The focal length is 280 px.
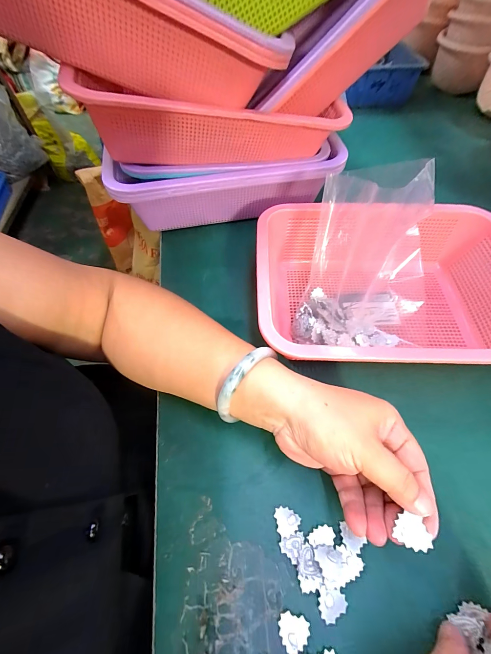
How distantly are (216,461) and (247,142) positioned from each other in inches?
13.36

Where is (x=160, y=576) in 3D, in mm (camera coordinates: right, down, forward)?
(-64, 184, 218)

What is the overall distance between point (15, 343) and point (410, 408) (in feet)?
1.065

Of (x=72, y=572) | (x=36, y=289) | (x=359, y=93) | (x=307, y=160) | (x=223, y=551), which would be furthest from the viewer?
(x=359, y=93)

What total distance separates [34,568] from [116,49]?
0.363m

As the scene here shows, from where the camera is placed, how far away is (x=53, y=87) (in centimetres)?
179.2

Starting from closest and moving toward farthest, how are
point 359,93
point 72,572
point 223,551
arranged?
point 72,572
point 223,551
point 359,93

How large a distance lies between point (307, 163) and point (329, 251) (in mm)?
108

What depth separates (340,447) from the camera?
18.0cm

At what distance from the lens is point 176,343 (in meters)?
0.236

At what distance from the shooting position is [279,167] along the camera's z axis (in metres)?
0.332

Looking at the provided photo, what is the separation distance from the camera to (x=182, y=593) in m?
0.213

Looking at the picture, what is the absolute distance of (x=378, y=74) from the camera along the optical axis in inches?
22.01

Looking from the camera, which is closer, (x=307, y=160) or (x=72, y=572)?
(x=72, y=572)

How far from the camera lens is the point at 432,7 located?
61.0cm

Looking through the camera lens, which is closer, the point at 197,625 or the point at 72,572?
the point at 72,572

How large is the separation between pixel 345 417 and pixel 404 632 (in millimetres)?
155

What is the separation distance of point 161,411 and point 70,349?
0.100 m

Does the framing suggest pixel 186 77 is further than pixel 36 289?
Yes

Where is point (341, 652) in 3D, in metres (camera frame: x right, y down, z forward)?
(0.062, 0.213, 0.198)

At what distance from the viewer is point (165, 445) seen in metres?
0.264

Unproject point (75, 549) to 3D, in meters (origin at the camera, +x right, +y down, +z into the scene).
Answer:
(-0.092, 0.120, 0.157)

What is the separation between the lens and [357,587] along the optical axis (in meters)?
0.213
